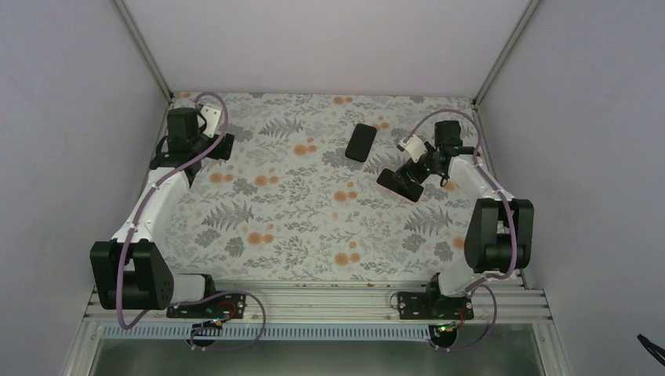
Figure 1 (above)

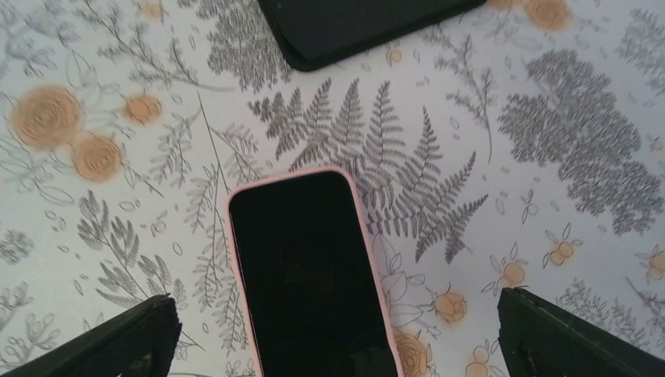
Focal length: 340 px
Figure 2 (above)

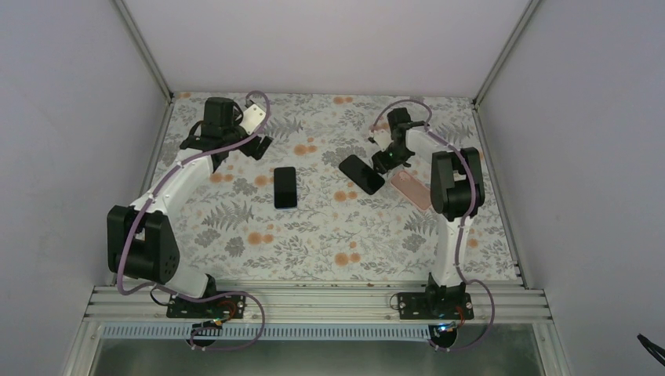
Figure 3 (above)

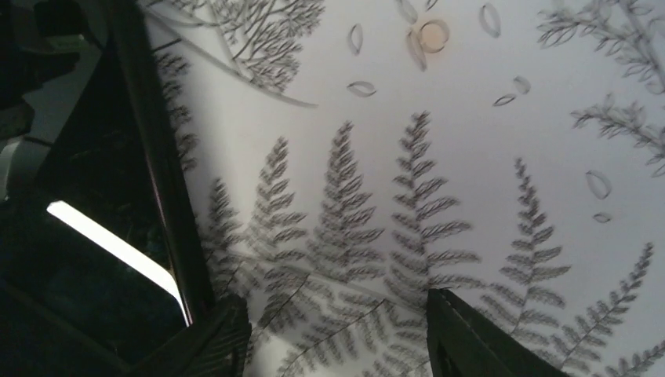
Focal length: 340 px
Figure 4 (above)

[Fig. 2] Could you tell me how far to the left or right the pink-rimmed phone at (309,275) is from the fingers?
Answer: 1.7 centimeters left.
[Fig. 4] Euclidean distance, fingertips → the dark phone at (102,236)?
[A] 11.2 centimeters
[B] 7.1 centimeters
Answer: B
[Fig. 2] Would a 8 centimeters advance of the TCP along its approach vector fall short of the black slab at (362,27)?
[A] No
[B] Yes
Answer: B
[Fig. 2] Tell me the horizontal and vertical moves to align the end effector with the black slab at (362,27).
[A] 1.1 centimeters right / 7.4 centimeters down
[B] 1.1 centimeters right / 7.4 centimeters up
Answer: B
